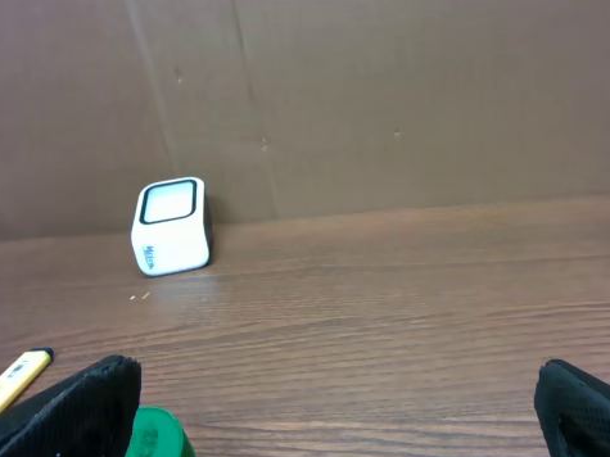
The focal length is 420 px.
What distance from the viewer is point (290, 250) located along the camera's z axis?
554mm

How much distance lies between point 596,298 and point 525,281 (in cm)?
6.3

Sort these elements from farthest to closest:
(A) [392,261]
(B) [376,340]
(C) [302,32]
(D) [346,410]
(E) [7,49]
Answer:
(E) [7,49] > (C) [302,32] > (A) [392,261] > (B) [376,340] > (D) [346,410]

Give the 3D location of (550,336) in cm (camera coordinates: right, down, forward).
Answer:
(20.8, 9.2, 33.5)

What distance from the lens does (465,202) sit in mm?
596

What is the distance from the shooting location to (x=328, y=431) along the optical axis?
294 mm

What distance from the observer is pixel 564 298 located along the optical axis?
375 mm

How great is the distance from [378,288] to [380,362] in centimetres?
11.1

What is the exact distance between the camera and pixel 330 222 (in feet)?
2.018

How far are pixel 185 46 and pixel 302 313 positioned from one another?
0.395m

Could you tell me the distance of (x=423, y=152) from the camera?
576 mm

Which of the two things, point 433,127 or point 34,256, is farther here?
point 34,256

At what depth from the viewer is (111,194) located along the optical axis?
697mm

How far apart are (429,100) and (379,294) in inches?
11.01

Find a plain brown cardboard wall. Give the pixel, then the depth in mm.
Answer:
(447, 102), 541 mm

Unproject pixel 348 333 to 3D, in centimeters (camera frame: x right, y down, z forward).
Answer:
(4.1, 9.7, 38.6)

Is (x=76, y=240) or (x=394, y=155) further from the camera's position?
(x=76, y=240)

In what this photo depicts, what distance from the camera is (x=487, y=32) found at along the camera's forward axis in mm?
497
